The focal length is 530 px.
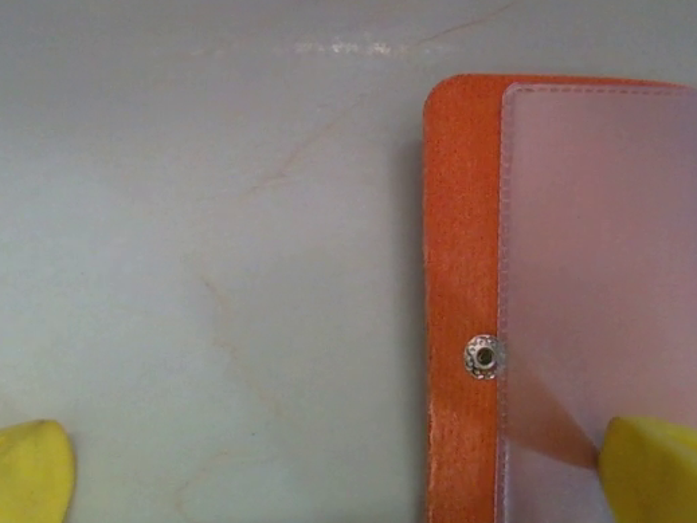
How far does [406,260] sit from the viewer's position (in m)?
0.107

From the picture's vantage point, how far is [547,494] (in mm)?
99

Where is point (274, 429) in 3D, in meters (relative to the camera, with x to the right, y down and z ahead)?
(-0.014, 0.032, 0.100)

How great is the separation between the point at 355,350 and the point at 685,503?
56 mm

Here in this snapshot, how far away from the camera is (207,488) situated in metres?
0.098

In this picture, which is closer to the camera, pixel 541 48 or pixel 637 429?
pixel 637 429

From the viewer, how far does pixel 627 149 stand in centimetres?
10.1

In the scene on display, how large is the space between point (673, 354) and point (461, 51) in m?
0.074

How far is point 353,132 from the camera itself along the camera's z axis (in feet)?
0.354

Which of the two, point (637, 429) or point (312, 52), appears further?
point (312, 52)

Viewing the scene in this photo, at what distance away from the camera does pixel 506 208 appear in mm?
97

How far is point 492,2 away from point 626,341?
0.250ft

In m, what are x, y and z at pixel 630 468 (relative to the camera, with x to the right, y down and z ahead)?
(0.046, 0.034, 0.088)

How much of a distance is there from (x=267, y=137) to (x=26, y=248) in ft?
0.166

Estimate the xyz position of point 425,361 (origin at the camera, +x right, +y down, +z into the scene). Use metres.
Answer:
(0.015, 0.020, 0.106)

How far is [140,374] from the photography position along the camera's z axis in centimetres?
9.7

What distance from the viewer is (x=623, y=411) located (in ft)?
0.329

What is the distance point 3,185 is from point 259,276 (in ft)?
0.169

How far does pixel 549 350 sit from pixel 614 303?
0.050 ft

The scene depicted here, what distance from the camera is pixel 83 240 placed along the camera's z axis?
0.321 feet
